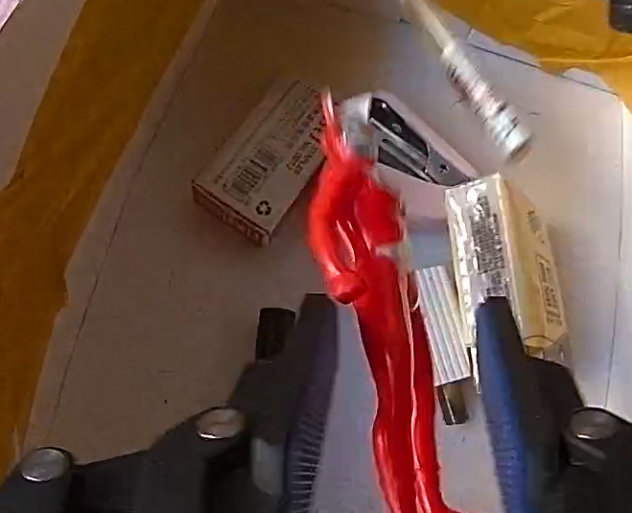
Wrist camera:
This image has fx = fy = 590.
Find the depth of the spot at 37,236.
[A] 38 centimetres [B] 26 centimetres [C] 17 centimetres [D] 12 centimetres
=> [C]
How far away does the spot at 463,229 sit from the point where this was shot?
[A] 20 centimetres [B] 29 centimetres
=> [A]
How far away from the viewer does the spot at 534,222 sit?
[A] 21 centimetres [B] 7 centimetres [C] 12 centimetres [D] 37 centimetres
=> [A]
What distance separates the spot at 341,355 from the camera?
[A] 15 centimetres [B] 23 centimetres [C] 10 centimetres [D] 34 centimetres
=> [B]
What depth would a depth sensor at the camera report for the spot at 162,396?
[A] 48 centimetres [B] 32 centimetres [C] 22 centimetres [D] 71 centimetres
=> [C]
